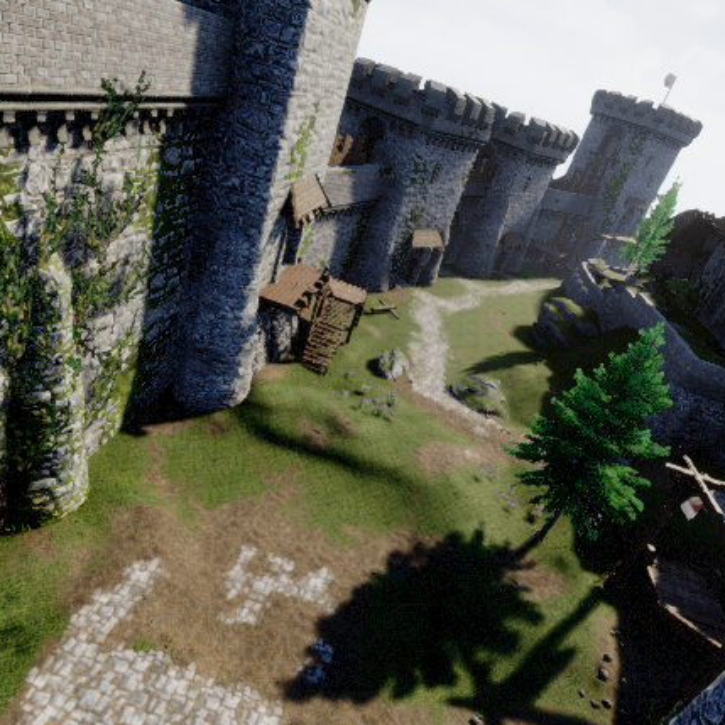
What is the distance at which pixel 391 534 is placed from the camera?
76.8ft

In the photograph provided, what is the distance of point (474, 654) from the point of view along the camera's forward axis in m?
19.3

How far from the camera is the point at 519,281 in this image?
67308 millimetres

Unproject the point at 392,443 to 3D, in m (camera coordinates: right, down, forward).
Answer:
(1.58, 4.28, 28.19)

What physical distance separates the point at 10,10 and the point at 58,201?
16.1 ft

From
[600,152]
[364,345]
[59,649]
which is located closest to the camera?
[59,649]

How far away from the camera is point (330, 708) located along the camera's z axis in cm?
1588

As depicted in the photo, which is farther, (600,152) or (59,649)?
(600,152)

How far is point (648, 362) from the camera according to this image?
67.8 ft

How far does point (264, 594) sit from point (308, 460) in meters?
8.01

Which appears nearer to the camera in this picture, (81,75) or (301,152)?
(81,75)

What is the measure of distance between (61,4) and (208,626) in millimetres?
17243

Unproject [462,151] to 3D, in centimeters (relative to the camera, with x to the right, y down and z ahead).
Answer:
(889, -1881, 4887)

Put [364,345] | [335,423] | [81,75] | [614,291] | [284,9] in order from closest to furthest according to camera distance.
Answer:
[81,75] < [284,9] < [335,423] < [364,345] < [614,291]

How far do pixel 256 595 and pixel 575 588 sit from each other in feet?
43.8

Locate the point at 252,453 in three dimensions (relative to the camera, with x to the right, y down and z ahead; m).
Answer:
(-5.24, 4.38, 25.62)

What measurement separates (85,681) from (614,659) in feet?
59.3

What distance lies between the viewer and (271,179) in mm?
22518

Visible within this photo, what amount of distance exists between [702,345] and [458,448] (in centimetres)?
1915

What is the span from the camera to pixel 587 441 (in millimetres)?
22036

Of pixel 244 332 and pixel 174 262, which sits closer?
pixel 174 262

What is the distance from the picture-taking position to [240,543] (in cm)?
2054

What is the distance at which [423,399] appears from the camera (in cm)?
3500
